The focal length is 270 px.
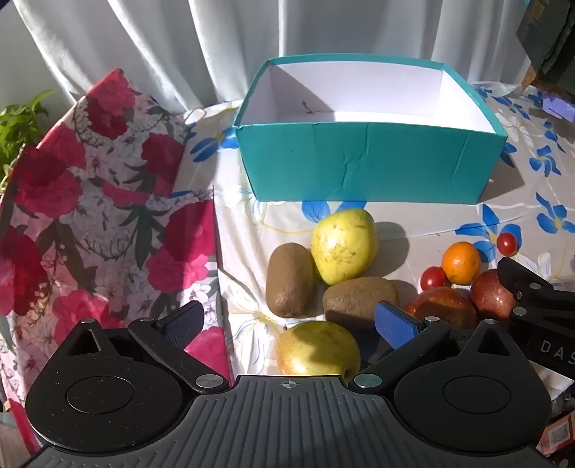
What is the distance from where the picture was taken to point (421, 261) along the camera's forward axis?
25.5 centimetres

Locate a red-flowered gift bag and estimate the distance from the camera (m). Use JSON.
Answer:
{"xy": [101, 216], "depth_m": 0.264}

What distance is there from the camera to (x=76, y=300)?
19.8cm

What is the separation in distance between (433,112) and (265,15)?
1.113 feet

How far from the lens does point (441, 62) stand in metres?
0.438

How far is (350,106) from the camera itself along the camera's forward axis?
1.342 feet

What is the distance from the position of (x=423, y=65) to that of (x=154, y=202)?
0.452 meters

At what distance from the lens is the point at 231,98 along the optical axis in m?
0.487

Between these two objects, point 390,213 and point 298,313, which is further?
point 390,213

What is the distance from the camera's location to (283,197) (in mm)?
319

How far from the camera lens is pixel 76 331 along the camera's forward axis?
72 millimetres

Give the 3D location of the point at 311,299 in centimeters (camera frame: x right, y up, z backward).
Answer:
(2.1, -5.3, -22.7)

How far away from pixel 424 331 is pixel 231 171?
1.090 feet

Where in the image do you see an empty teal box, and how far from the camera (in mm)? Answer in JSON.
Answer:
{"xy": [370, 164], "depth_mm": 259}

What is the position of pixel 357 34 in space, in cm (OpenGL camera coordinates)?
(13.6, 39.7, -40.4)

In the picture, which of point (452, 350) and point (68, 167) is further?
point (68, 167)

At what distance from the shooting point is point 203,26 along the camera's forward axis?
1.103 ft

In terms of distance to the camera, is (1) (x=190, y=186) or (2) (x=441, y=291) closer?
(2) (x=441, y=291)

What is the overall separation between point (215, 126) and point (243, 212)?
22.8cm

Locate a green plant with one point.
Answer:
(18, 122)
